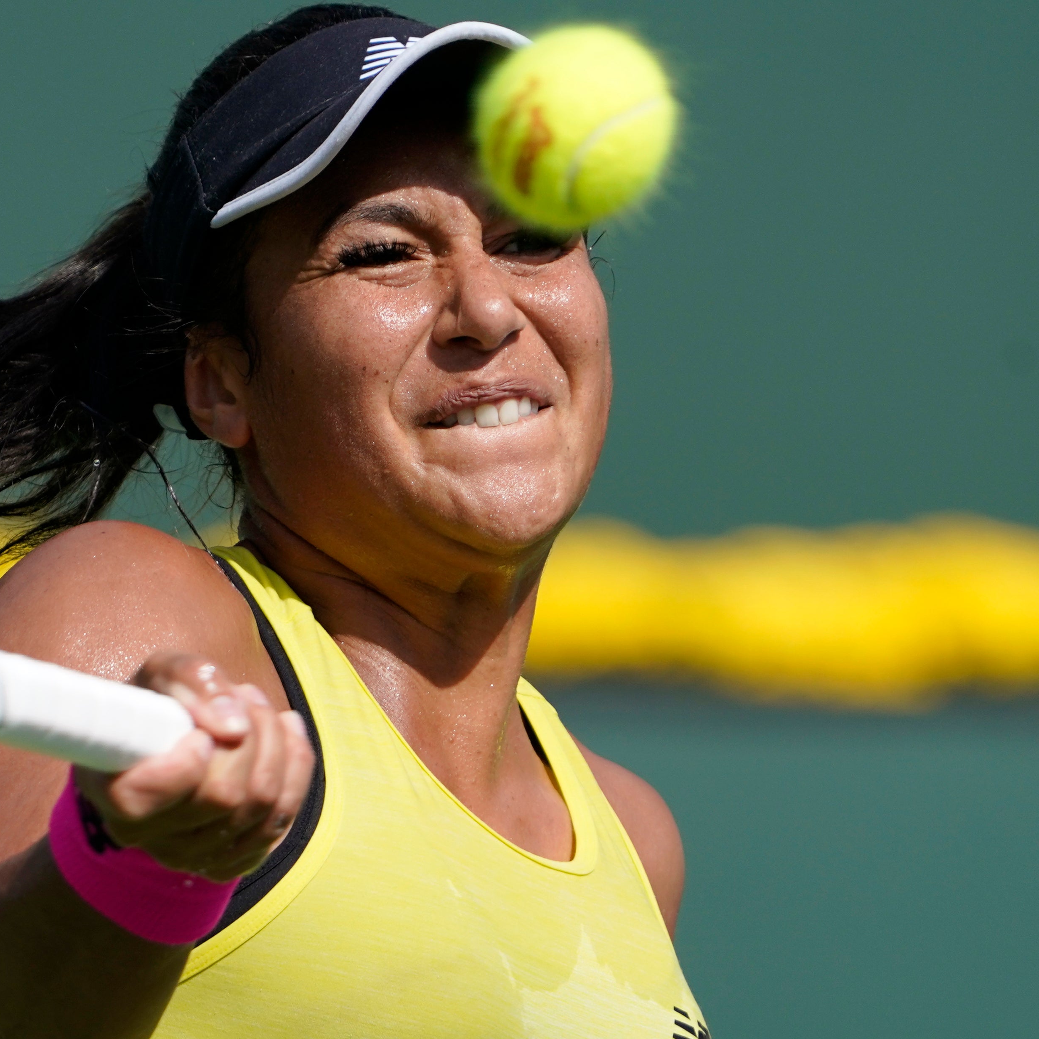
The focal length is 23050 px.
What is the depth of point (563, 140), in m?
8.842
